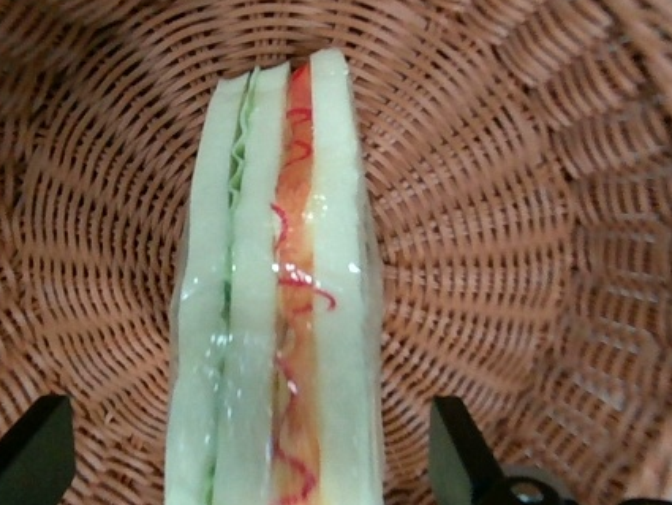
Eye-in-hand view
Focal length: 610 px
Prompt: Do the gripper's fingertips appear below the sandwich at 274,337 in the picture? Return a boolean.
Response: true

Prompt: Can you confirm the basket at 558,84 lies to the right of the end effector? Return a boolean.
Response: true

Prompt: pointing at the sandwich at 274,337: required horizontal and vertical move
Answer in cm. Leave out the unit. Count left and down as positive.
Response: [-0.4, -2.5]

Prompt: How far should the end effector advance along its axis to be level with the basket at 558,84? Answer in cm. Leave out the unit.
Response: 5.4

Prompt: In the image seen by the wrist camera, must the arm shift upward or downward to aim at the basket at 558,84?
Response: up

